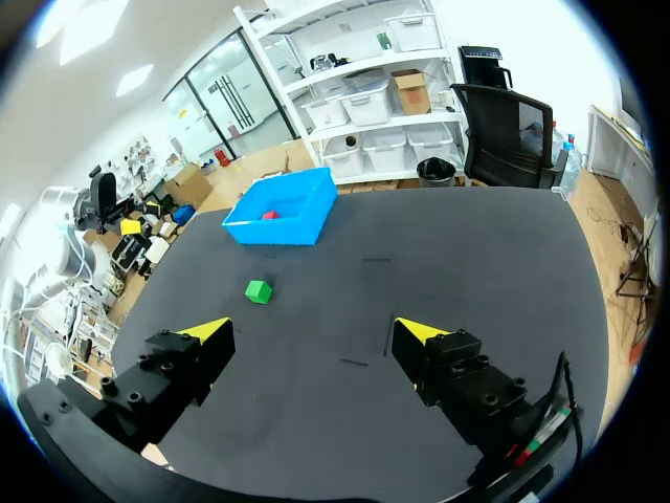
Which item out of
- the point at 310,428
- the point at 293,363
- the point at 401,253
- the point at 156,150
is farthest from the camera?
the point at 156,150

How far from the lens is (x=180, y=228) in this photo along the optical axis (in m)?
2.81

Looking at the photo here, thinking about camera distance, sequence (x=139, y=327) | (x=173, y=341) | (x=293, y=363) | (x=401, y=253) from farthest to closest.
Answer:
1. (x=139, y=327)
2. (x=401, y=253)
3. (x=293, y=363)
4. (x=173, y=341)

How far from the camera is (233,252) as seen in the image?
0.51m

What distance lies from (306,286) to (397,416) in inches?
9.49

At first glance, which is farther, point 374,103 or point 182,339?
point 374,103

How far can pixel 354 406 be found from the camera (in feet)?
0.68

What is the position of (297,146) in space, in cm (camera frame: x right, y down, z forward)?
(-34.9, -140.4, 293.4)

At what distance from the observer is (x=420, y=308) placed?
10.17 inches

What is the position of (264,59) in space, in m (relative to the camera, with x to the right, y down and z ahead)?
(-0.388, -1.241, 1.056)

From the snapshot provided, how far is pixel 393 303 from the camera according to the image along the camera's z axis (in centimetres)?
28.0

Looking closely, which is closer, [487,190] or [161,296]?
[487,190]

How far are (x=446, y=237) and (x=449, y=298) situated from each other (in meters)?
0.11

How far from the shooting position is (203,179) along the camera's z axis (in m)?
3.08

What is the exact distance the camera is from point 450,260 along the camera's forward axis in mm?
283

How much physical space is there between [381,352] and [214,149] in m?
4.82

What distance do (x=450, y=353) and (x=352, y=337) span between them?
8.69 inches

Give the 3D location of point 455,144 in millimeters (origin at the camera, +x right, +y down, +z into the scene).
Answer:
(970, -731, 1275)

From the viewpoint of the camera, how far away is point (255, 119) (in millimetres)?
3276

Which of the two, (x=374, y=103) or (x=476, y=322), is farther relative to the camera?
(x=374, y=103)

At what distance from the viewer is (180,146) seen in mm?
3729

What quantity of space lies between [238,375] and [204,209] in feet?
9.87

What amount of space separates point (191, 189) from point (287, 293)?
10.962 feet
